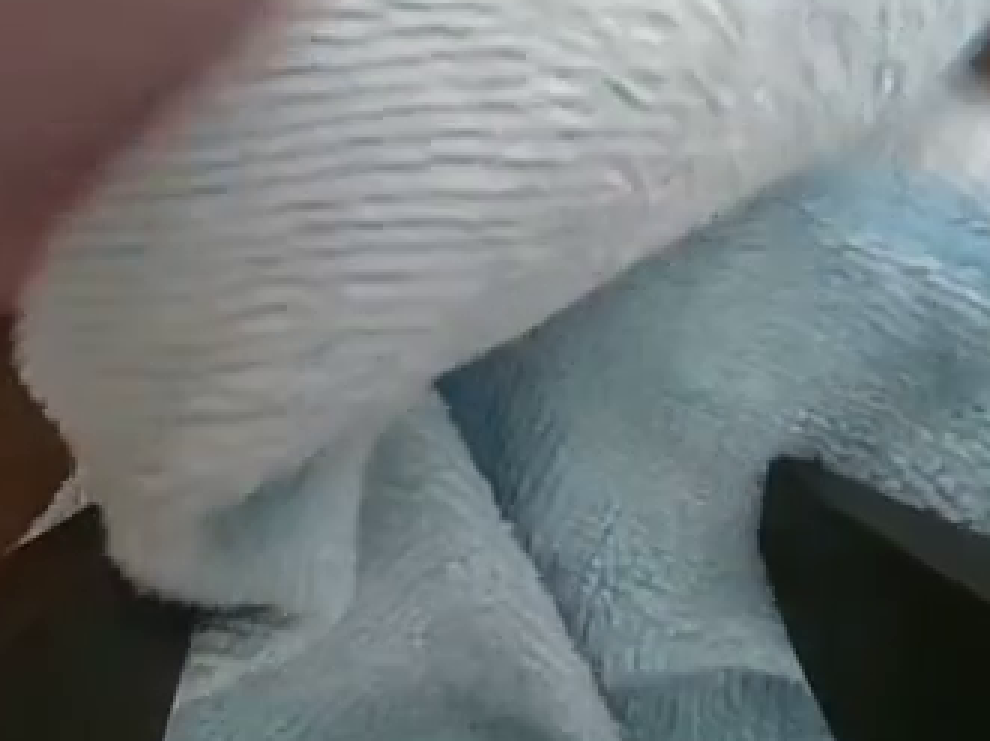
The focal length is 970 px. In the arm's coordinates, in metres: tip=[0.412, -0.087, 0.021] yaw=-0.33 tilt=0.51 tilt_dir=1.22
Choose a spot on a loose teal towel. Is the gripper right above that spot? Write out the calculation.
Loose teal towel: pixel (683, 655)
Going straight down, the gripper lands at: (482, 498)
Offset right in the image ≈ 0.022 m
Offset up in the image ≈ -0.017 m
Image right, in the arm's axes = (cos(yaw), sin(yaw)) = (cos(-0.33), sin(-0.33)) = (0.946, -0.324)
Image up, in the arm's axes = (-sin(yaw), cos(yaw)) = (0.324, 0.946)
Move = offset right × image right + offset up × image up = 0.022 × (0.946, -0.324) + (-0.017) × (0.324, 0.946) = (0.015, -0.023) m
Goal = tip + move = (0.412, -0.087) + (0.015, -0.023) = (0.427, -0.110) m
Length of the move = √(0.015² + (-0.023)²) = 0.027 m
Lined up (within 0.02 m)? 0.027 ≥ 0.02, so no
